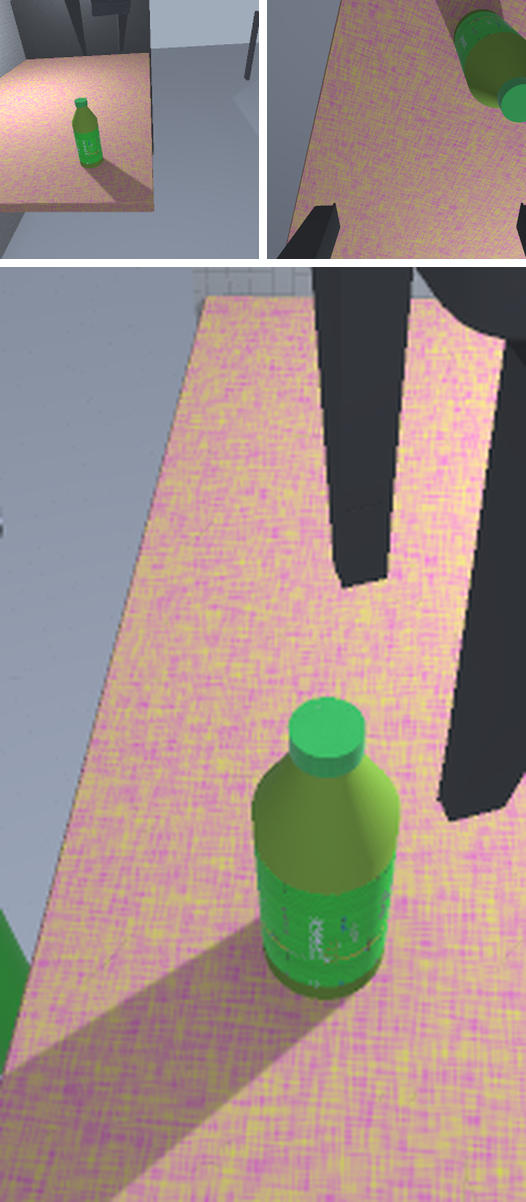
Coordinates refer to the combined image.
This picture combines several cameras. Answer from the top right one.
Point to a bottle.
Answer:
(499, 65)

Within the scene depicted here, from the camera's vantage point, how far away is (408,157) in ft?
1.527

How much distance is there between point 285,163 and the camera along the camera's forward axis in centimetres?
152.4

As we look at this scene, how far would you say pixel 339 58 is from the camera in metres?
0.394

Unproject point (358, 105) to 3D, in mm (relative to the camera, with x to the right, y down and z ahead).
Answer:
(-51, -33, 426)

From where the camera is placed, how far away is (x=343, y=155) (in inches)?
18.55

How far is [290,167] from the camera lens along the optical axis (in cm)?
153.5

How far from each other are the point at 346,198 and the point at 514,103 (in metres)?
0.371

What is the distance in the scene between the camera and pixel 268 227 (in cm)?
175.8

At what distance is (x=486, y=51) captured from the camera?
242 millimetres

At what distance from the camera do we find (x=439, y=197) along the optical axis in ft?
1.649

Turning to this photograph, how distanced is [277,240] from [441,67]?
5.703ft

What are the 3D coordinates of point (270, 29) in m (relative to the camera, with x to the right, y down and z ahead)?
(-0.462, -0.369, 1.200)
